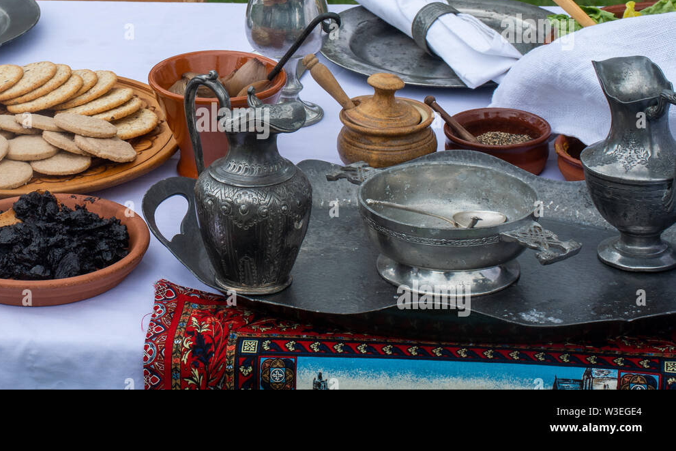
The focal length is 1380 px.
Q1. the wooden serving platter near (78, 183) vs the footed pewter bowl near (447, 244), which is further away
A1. The wooden serving platter is further away.

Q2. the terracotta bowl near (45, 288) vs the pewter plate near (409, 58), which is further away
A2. The pewter plate is further away.

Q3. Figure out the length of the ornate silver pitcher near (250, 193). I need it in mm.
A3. 178 mm or so.

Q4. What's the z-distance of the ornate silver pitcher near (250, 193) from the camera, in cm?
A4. It's roughly 108.2 cm from the lens.

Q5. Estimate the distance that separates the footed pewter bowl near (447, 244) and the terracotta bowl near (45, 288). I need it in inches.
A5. Just about 12.9 in.

